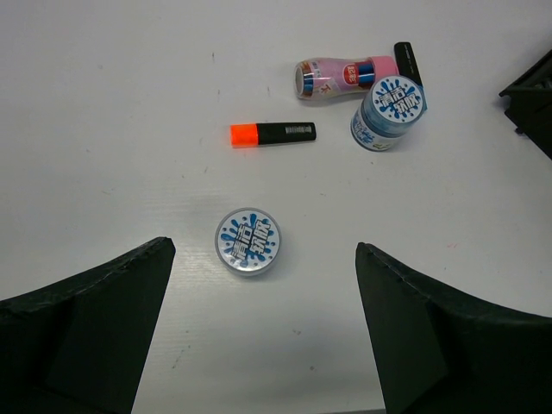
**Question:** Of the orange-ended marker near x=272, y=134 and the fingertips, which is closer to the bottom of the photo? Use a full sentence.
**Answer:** The fingertips are nearer the bottom of the photo than the orange-ended marker near x=272, y=134.

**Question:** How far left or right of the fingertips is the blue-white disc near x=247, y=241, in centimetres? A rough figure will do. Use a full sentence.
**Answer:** Compared with the fingertips, the blue-white disc near x=247, y=241 sits off to the side by 2 cm to the left.

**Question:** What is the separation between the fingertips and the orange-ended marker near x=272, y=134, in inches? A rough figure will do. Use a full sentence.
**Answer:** From the fingertips, the distance to the orange-ended marker near x=272, y=134 comes to 11 in.

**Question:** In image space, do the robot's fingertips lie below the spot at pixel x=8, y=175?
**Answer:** Yes.

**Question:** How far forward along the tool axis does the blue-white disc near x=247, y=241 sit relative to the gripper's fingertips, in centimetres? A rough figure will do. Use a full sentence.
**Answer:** Moving straight along its axis, the tool tip reaches the level of the blue-white disc near x=247, y=241 after 10 cm.

